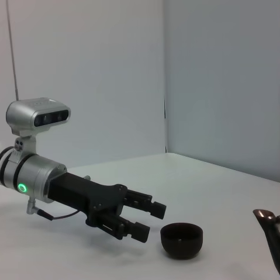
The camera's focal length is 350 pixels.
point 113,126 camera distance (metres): 0.938
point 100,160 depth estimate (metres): 0.936
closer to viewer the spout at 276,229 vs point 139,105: spout at 276,229
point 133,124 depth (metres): 0.965
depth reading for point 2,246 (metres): 0.479
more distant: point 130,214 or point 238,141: point 238,141
